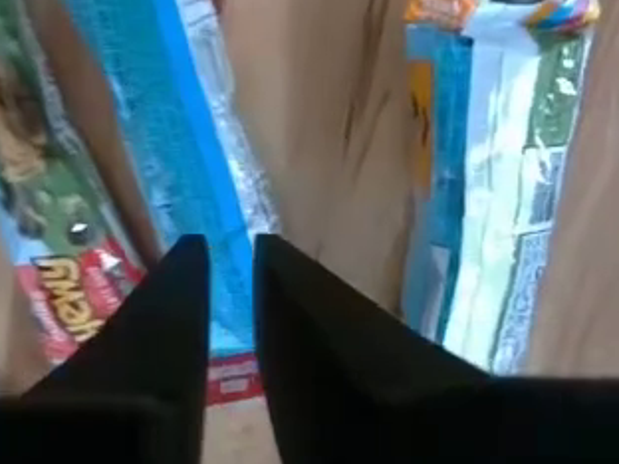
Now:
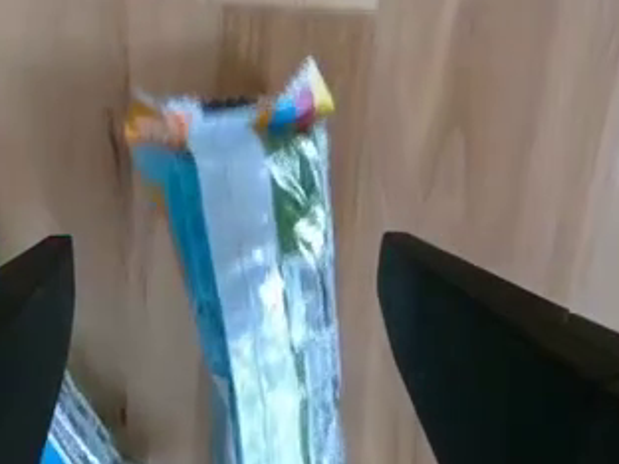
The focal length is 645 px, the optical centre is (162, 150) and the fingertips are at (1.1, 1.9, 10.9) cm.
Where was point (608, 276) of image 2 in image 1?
out of view
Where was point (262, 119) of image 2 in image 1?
[536, 18]
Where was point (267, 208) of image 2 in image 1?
[527, 99]
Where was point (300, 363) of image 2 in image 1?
[517, 251]
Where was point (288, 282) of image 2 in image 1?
[525, 170]
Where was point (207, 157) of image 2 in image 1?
[485, 44]
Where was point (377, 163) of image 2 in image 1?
[617, 79]
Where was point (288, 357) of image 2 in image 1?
[508, 243]
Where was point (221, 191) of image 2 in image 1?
[492, 76]
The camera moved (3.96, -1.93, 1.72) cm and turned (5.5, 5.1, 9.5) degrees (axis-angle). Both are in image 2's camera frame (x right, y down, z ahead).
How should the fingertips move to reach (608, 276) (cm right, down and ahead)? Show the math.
In image 1: out of view, so can't triangulate
Depth ≈ 13.4 cm
Right of the camera ≈ 9.4 cm
Down from the camera ≈ 2.7 cm
Offset = (right, down, depth) - fingertips = (9.4, 2.7, 13.4) - (1.1, 1.9, 10.9) = (8.3, 0.8, 2.5) cm
Between the fingers? no
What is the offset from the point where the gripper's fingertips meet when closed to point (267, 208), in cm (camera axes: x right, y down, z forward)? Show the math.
In image 1: (527, 99)
Lens distortion: small
Without the rotation = (527, 99) rotated by (-5.5, -5.1, -9.5) degrees = (445, 110)
Parallax in x = 445 - 267 = 178 px
Pixels from centre = 445 - 162 = 283 px
Depth = (focal length × move right - pixels from centre × move ahead) / parallax = (645 × 3.96 - 283 × 1.72) / 178 = (2554.2 - 486.76) / 178 = 2067.44 / 178 = 11.6 cm
Right of the camera = (x - centre x) × depth / focal length = (267 - 162) × 11.6 / 645 = 1.9 cm
Down from the camera = (y - centre y) × depth / focal length = (208 - 150) × 11.6 / 645 = 1.0 cm
Offset = (right, down, depth) - fingertips = (1.9, 1.0, 11.6) - (1.1, 1.9, 10.9) = (0.8, -0.9, 0.7) cm
Between the fingers? maybe
